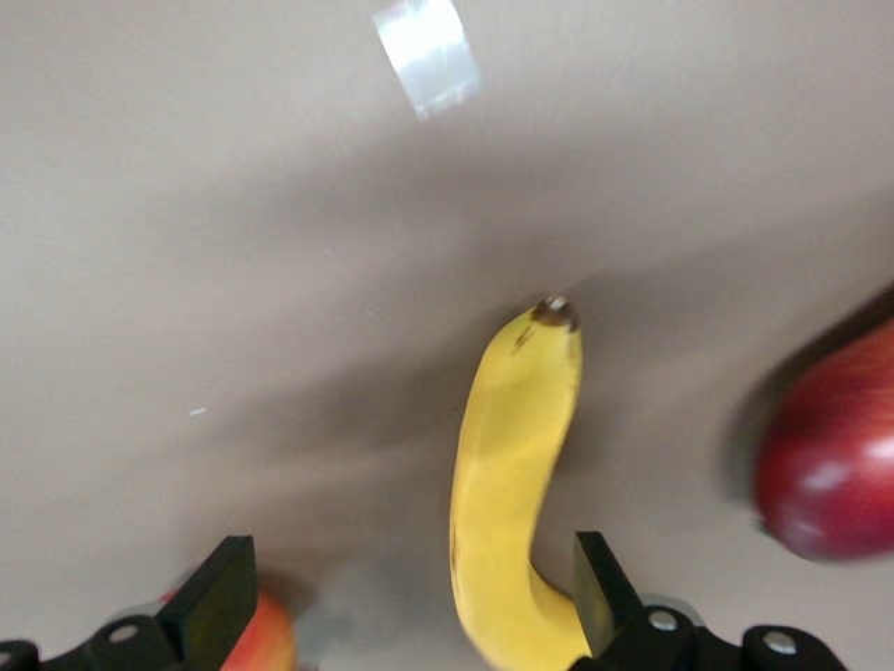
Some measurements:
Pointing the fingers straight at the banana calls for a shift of 4.0cm to the right and 6.1cm down.
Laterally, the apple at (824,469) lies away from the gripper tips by 13.2cm to the right.
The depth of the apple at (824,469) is 17.5cm.
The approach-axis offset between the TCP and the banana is 5.5cm.
